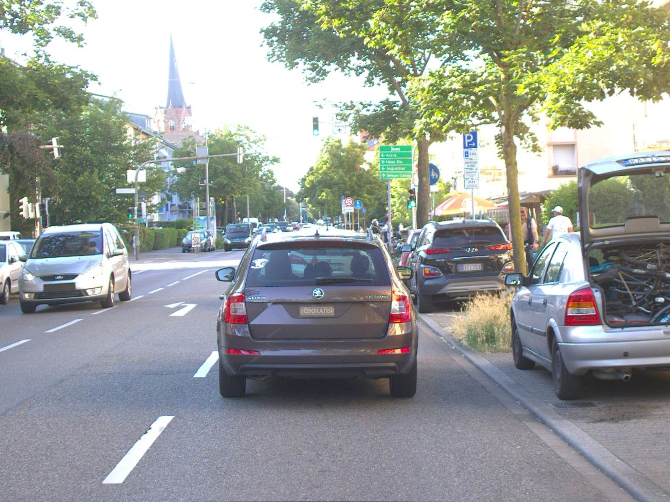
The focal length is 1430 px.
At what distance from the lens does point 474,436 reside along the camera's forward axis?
33.9 ft

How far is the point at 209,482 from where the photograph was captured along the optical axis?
851cm

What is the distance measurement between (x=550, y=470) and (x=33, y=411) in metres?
4.75

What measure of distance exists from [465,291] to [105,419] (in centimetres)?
1367

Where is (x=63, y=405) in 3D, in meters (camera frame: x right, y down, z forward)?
(-2.31, 1.31, 12.18)

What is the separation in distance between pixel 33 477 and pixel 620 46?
952 cm

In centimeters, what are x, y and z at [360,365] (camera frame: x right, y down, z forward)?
(21, 91, 1138)

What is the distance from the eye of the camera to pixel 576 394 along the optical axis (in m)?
12.0

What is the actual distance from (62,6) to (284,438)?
55.8 feet

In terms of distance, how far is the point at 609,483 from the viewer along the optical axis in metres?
8.48

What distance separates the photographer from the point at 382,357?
37.3 feet

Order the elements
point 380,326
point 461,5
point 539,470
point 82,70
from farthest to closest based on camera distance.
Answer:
point 82,70 → point 461,5 → point 380,326 → point 539,470

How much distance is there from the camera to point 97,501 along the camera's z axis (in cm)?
800

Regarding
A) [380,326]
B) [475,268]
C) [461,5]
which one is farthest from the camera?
[475,268]

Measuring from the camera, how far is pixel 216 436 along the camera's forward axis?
1035cm

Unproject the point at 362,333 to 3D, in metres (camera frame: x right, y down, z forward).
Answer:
(0.22, 0.65, 11.43)

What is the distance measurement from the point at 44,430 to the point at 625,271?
16.4ft

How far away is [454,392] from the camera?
13.1 metres

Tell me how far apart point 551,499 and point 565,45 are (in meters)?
10.7

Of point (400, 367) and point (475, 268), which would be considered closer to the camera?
point (400, 367)

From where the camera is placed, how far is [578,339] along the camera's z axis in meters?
11.7

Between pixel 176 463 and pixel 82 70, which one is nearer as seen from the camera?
pixel 176 463

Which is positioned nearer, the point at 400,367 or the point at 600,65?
the point at 400,367
